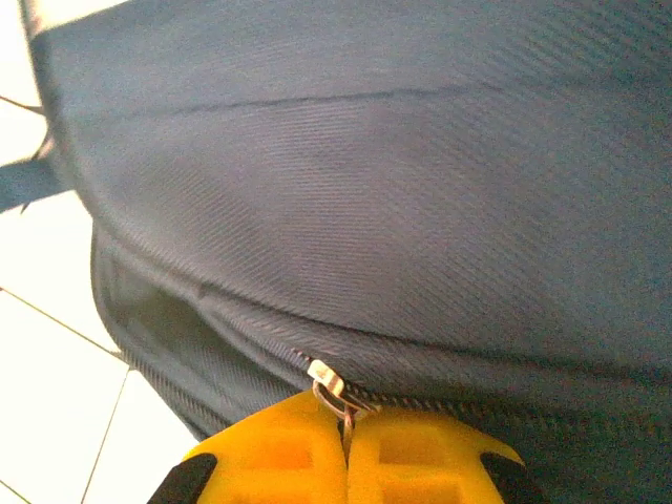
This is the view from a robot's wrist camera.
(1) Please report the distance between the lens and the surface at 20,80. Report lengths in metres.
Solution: 0.231 metres
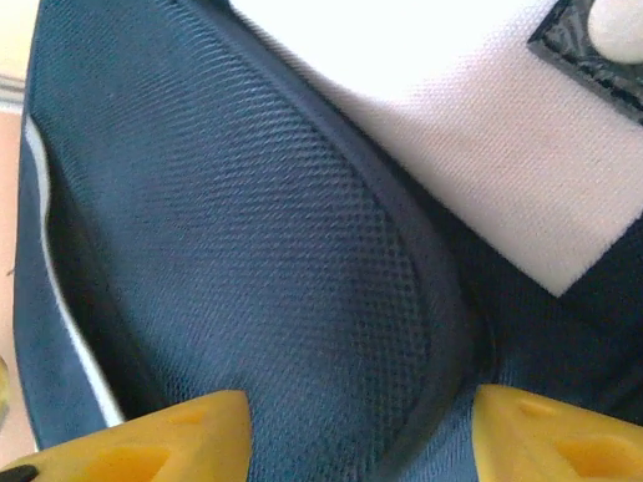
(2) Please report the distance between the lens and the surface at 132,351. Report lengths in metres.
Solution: 0.155 metres
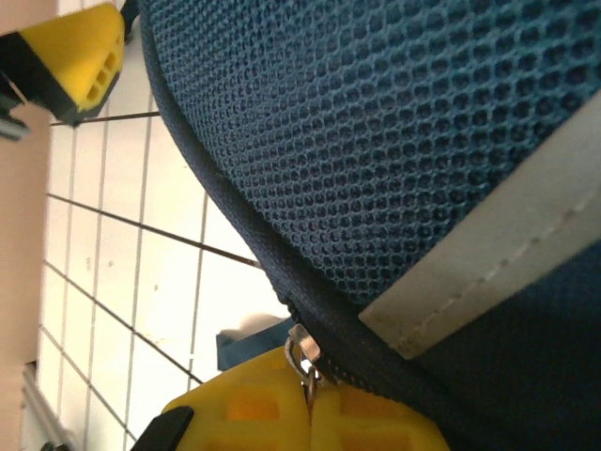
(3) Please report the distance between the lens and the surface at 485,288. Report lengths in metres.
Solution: 0.066 metres
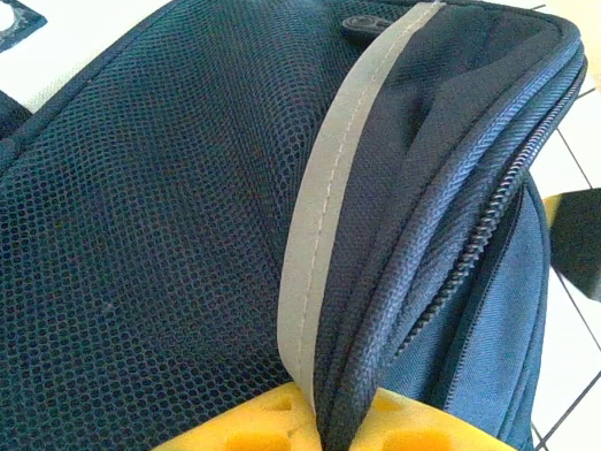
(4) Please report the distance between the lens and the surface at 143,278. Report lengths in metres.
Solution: 0.125 metres
